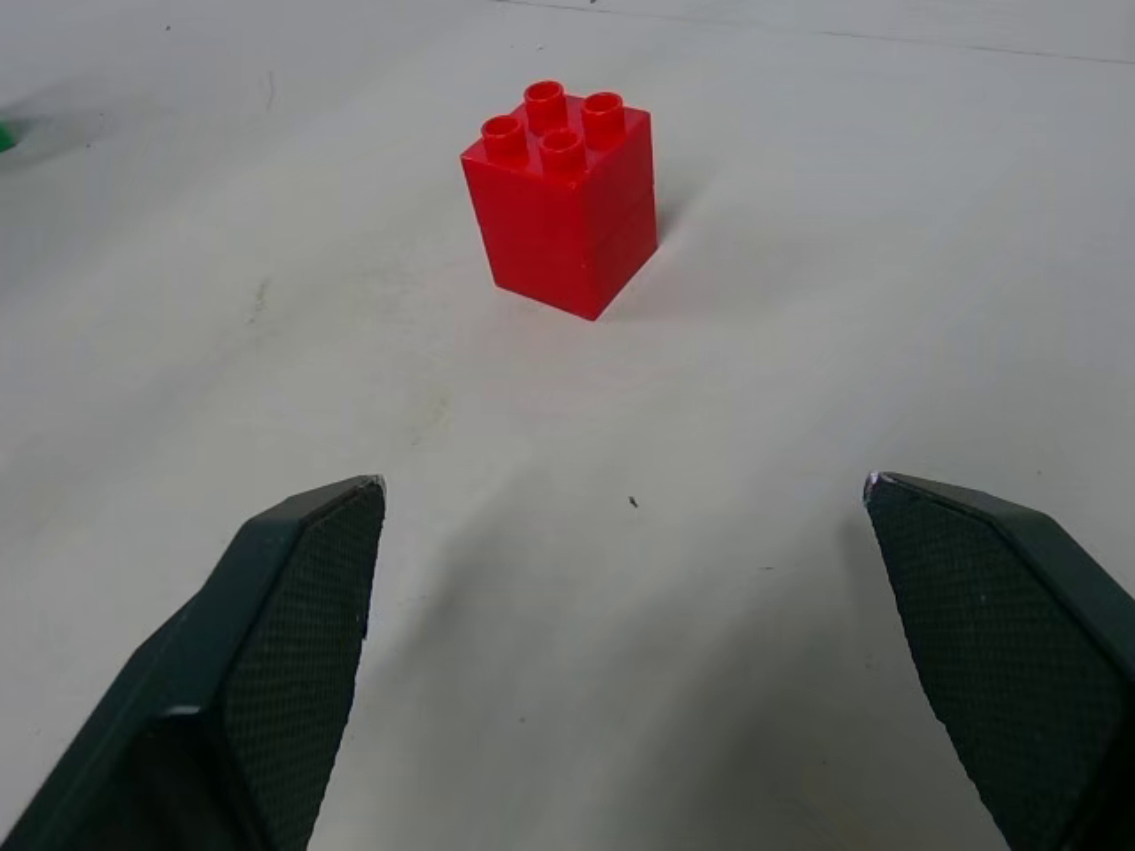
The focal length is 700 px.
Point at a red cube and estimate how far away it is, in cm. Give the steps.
Pixel: (563, 197)
Opposite edges: (552, 82), (567, 312)
Span in the image = √((567 − 552)² + (312 − 82)²) = 230 px
Physical span ≈ 5.3 cm
Distance = focal length × physical span / span in the image = 700 × 5.3 / 230 = 16.1 cm
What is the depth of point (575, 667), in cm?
11.8
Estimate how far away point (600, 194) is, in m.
0.152
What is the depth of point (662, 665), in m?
0.115
